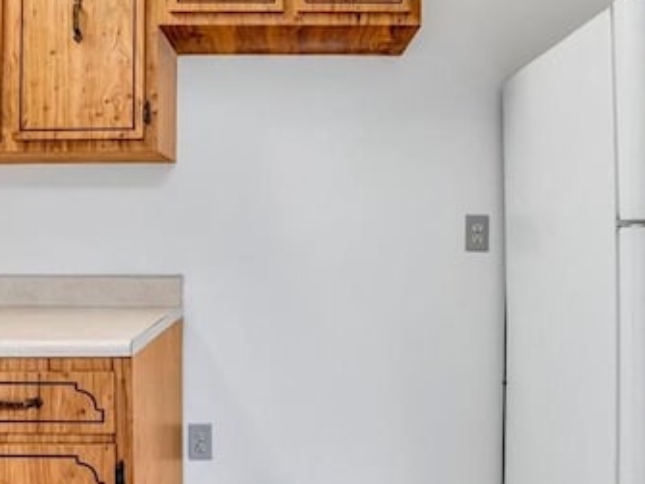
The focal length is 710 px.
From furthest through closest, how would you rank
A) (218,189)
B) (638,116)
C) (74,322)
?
1. (218,189)
2. (74,322)
3. (638,116)

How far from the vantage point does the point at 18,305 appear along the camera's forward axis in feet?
7.29

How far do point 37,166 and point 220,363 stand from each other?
86cm

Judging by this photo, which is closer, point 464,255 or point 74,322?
point 74,322

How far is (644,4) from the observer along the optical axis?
4.76 feet

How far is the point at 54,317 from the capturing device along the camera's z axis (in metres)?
1.99

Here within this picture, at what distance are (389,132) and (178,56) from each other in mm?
719

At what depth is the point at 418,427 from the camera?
2314 mm

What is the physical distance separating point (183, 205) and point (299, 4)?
28.5 inches

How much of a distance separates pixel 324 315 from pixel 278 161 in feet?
1.70

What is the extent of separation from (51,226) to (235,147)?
0.64 meters

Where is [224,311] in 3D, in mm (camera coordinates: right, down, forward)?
(-317, 223, 2273)

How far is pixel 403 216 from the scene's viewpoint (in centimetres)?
231

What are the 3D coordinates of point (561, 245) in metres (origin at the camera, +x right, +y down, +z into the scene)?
(0.60, 0.01, 1.81)

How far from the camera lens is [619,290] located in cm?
150

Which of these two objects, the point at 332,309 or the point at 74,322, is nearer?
the point at 74,322

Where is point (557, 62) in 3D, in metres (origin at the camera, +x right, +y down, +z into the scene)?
(0.60, -0.45, 1.83)

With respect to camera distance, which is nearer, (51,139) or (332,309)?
(51,139)

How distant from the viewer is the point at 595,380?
5.27ft

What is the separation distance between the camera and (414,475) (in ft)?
7.60

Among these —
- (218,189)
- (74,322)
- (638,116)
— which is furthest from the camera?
(218,189)

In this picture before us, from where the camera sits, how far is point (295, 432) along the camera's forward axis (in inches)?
90.2

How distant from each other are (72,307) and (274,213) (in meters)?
0.71
